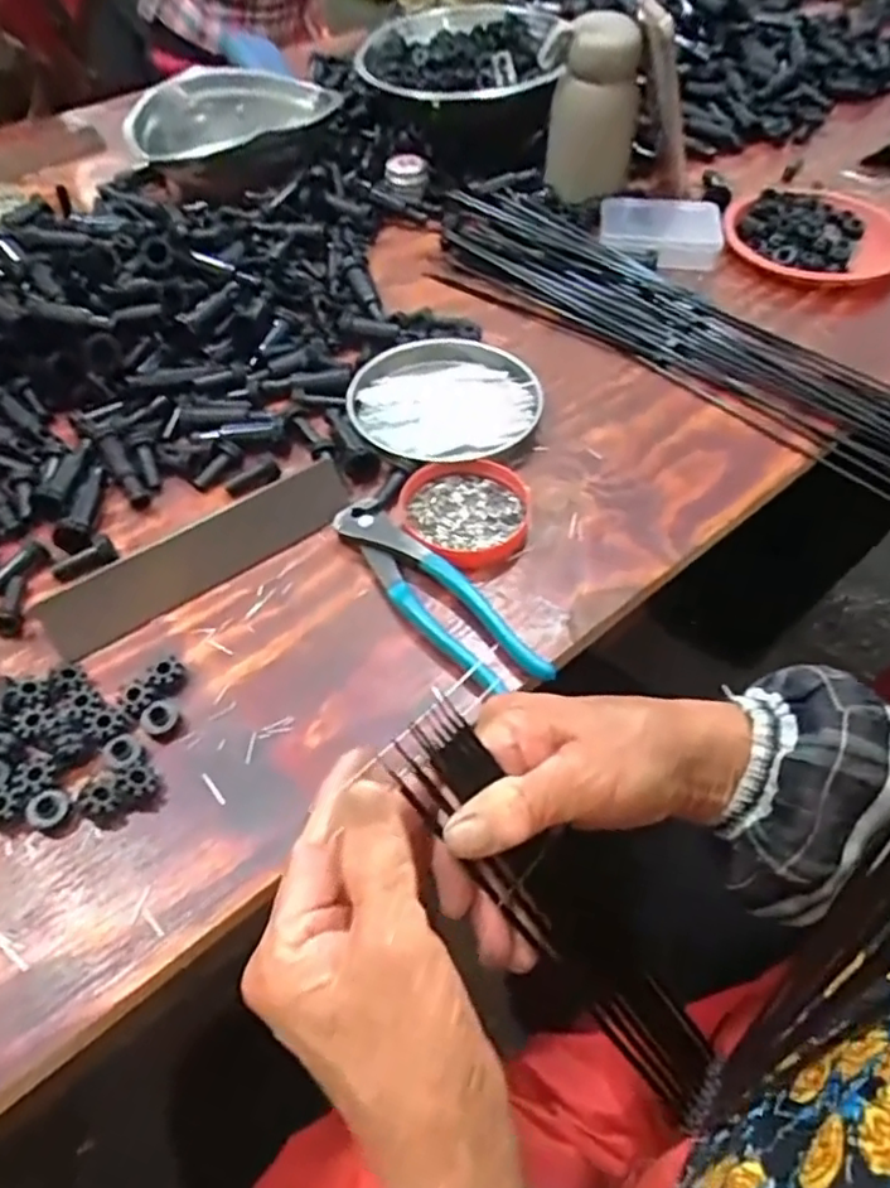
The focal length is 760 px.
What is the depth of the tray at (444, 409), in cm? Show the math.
Edges: (345, 407), (543, 393)
Real span across the view ≈ 14.2 cm
Span in pixels = √((543 − 345)² + (407 − 393)²) = 198 px
Distance from the camera = focal length × real span / span in pixels = 760 × 14.2 / 198 = 54.5 cm
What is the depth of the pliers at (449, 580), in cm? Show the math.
Edges: (343, 510), (555, 670)
Real span across the view ≈ 15.1 cm
Span in pixels = √((555 − 343)² + (670 − 510)²) = 266 px
Distance from the camera = focal length × real span / span in pixels = 760 × 15.1 / 266 = 43.1 cm
